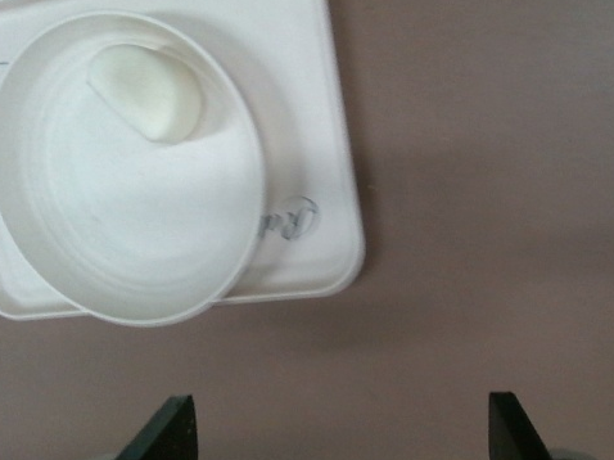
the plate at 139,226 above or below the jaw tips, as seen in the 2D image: above
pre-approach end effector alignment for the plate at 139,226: 0.15 m left, then 0.04 m up
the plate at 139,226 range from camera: 0.34 m
